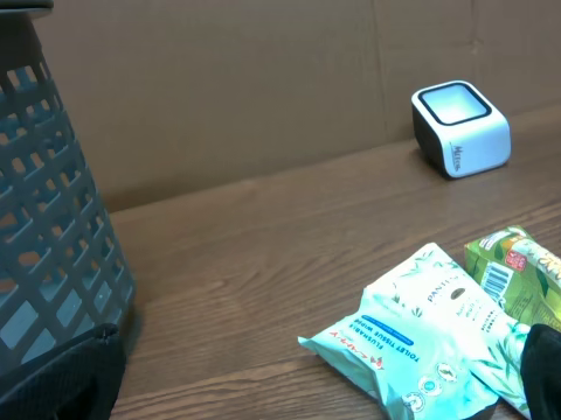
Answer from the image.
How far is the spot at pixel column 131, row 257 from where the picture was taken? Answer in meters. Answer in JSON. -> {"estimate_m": 0.510}
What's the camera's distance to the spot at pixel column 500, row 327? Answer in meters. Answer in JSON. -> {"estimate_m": 0.219}
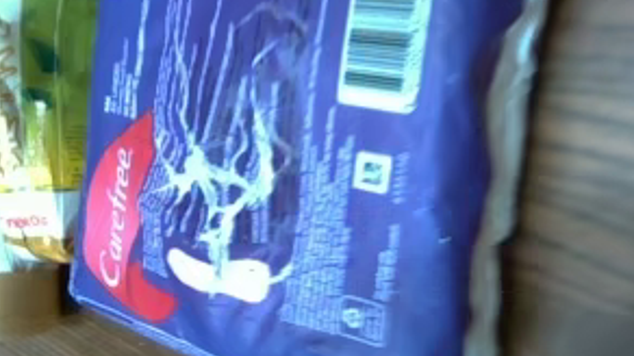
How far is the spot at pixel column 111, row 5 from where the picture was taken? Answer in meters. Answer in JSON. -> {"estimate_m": 0.201}
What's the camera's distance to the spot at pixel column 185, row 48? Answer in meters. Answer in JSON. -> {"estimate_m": 0.183}
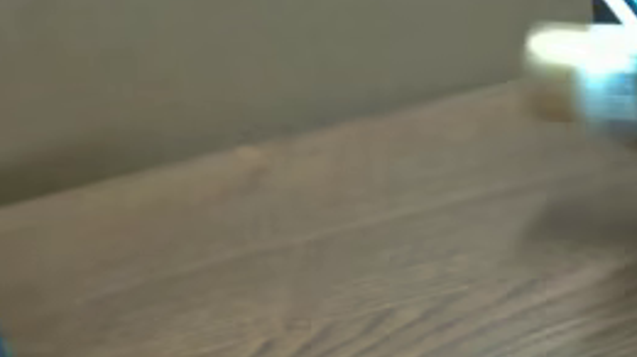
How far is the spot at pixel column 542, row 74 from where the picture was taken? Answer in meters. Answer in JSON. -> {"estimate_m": 0.372}
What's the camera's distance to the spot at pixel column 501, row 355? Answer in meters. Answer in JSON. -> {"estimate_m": 0.347}
